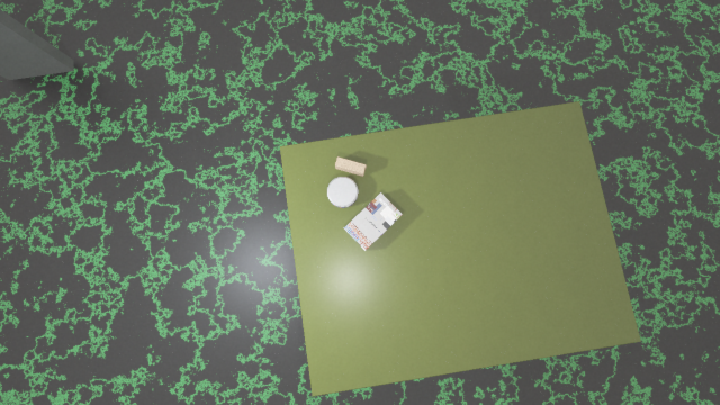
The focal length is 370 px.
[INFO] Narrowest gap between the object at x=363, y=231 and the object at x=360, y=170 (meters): 0.07 meters
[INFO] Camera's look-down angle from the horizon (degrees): 82°
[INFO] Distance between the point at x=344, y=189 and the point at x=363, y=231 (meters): 0.13 meters
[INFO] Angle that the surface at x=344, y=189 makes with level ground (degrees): 0°
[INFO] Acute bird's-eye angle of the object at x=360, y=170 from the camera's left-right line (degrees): 16°
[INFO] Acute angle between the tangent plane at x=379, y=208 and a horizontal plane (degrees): 0°
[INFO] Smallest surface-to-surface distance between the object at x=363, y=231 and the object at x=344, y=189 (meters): 0.03 meters
